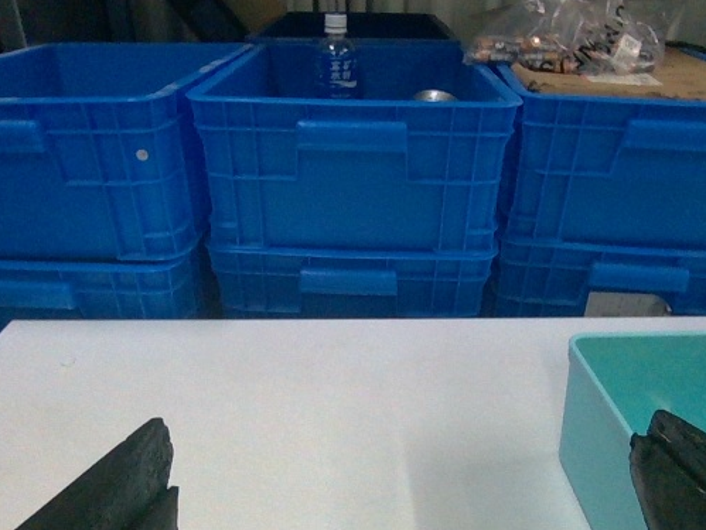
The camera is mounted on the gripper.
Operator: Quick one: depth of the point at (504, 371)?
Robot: approximately 51.1 centimetres
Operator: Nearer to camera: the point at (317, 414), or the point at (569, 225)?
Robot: the point at (317, 414)
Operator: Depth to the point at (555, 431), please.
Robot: approximately 44.2 centimetres
